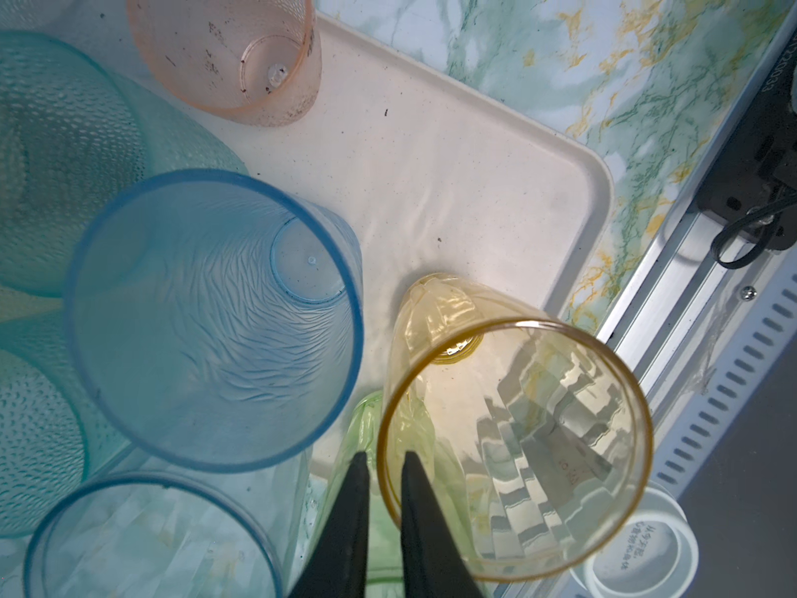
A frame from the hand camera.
I want to touch the tray seen at (480,171). How should I move, in my own frame, in m? Round it. Just the number. Positive means right and up and forward.
(0.07, 0.05, 0.16)
